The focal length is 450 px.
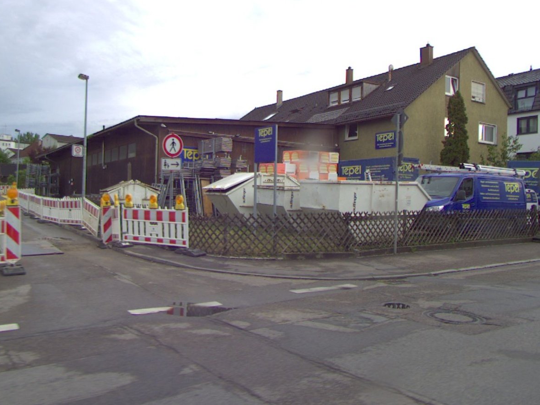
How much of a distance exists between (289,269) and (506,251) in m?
7.13

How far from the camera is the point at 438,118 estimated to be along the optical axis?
30.2m

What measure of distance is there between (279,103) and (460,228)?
98.2ft

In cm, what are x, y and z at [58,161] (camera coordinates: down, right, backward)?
(-381, -2056, -4177)

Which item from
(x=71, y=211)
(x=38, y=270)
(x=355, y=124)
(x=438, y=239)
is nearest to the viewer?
(x=38, y=270)

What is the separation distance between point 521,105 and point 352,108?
17.1 meters

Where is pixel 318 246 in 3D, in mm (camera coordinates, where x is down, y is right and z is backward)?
(1071, 1187, -11749)

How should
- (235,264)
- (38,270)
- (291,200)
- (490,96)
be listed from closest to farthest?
1. (38,270)
2. (235,264)
3. (291,200)
4. (490,96)

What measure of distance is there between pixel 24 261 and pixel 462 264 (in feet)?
32.8

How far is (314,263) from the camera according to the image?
34.1 ft

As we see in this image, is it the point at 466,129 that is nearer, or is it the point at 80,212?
the point at 80,212

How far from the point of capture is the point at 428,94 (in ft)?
96.7

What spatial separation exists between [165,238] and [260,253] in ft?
8.32

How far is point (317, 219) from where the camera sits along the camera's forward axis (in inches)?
562

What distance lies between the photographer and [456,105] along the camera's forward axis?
28.2 m

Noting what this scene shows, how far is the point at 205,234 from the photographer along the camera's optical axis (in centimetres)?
1327

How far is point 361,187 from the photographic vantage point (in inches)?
537

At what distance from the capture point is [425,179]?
1783 cm

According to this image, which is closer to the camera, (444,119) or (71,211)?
(71,211)

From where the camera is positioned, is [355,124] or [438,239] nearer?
[438,239]

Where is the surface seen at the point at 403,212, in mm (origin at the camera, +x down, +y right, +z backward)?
(262, 3751, -13529)

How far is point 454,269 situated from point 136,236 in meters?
7.69

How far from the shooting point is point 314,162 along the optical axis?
71.3 ft
